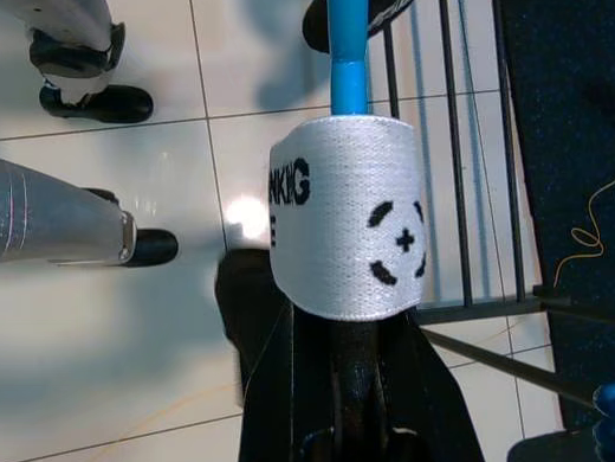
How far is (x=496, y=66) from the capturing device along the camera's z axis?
2.704 ft

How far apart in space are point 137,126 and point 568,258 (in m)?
0.899

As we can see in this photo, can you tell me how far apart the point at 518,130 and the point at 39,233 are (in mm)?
930

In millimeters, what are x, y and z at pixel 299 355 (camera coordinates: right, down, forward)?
(-1, 19, 73)

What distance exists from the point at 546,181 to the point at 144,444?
0.925 m

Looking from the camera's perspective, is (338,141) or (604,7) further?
(604,7)

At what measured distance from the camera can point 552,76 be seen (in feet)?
3.335

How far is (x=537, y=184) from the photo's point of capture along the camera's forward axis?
1023 millimetres

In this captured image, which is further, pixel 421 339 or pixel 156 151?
pixel 156 151

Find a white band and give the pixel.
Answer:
[344, 222]

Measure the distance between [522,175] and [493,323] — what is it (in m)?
0.289

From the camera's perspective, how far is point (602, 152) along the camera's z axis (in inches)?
41.33

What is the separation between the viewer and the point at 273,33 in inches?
27.95

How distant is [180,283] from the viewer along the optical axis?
70.0 cm

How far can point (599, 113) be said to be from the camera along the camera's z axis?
1029 mm

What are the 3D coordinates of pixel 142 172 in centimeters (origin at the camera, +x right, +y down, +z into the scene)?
(-24.2, -8.7, 69.6)

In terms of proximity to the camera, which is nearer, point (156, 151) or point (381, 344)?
point (381, 344)

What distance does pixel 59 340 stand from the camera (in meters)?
0.675
